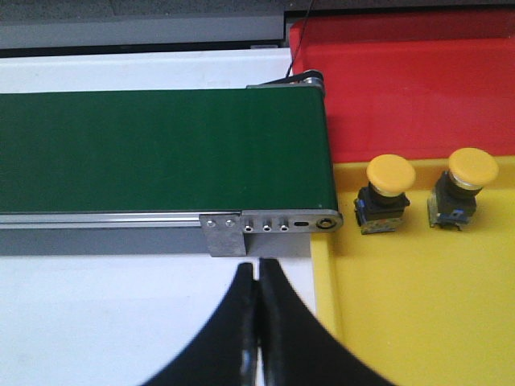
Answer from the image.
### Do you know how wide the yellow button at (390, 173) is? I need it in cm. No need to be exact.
Something like 4 cm.

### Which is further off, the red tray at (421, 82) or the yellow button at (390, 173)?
It would be the red tray.

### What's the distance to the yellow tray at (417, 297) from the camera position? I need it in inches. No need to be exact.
It's 13 in away.

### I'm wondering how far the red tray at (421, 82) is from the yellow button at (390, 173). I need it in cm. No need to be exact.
24 cm

